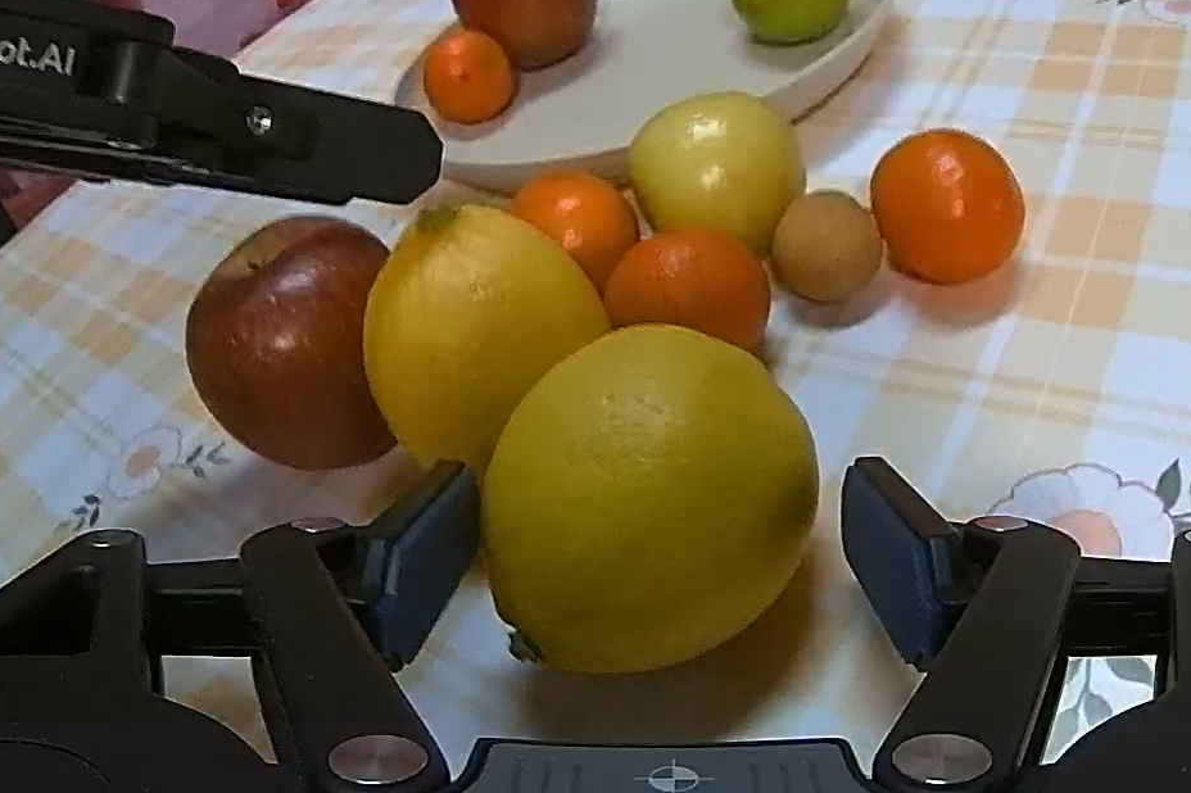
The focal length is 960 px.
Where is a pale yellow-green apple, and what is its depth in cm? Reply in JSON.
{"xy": [716, 161], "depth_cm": 23.7}
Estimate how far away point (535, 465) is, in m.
0.13
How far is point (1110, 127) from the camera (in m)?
0.26
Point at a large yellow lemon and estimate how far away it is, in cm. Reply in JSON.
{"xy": [650, 501], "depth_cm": 12.3}
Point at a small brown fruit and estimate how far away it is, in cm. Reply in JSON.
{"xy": [825, 247], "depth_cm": 22.4}
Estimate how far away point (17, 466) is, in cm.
28.5
